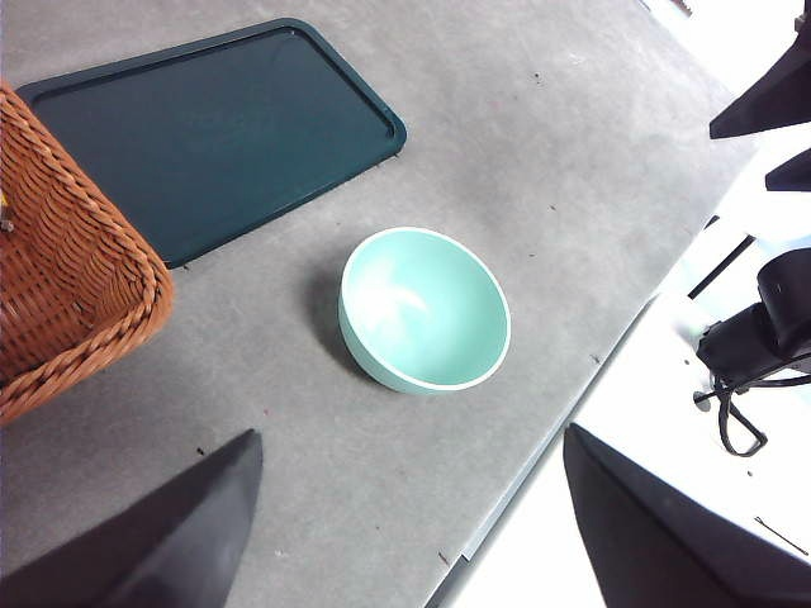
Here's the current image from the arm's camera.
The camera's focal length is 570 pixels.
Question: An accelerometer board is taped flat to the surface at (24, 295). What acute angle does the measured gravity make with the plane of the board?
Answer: about 88 degrees

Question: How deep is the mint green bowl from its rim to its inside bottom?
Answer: about 5.6 centimetres

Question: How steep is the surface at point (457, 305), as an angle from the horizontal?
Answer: about 54 degrees

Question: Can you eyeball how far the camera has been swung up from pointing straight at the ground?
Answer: about 37 degrees

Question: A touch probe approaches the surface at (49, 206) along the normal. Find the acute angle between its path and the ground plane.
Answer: about 23 degrees

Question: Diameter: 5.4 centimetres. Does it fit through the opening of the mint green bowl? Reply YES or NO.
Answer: YES

